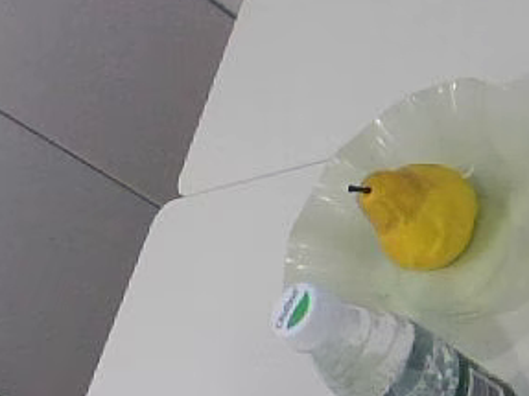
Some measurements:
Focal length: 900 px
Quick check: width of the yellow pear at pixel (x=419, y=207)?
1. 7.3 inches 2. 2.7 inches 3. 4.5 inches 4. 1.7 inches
2. 2.7 inches
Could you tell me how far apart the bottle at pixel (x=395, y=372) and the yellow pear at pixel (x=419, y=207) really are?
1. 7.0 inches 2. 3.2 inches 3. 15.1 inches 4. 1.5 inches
1. 7.0 inches
